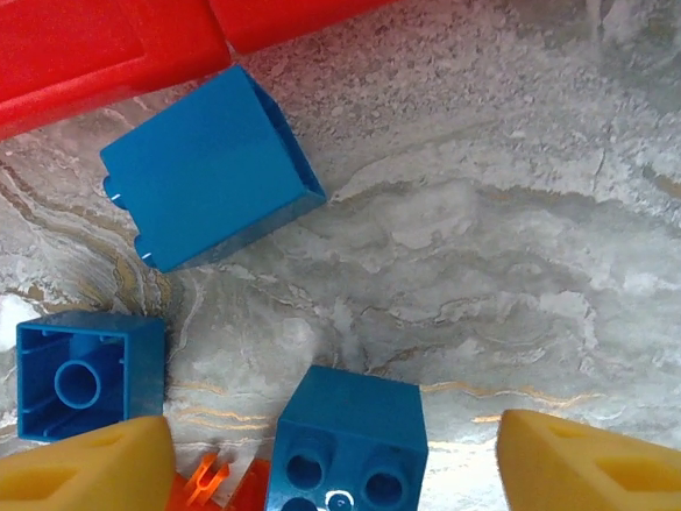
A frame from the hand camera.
- Please report the distance between the lens and the blue brick seen at (x=347, y=452). Answer in inches. Digits only.
= 3.6
- Please report the distance between the lens and the tray wall seen at (x=86, y=44). Answer in inches. Digits only.
= 3.7
- Please report the distance between the lens and the surface at (x=487, y=248). Answer in inches. Digits only.
= 4.9
- Please report the distance between the lens and the surface at (x=96, y=384). Answer in inches. Digits only.
= 4.8
- Please report the distance between the lens and the surface at (x=427, y=297). Answer in inches. Digits only.
= 5.0
- Please report the distance between the lens and the surface at (x=185, y=489). Answer in inches. Digits only.
= 5.2
- Can you tell how far the surface at (x=334, y=41) is from the camera? Answer in inches. Digits only.
= 4.9
- Depth estimate for the surface at (x=229, y=362), please. Answer in inches. Digits only.
= 5.3
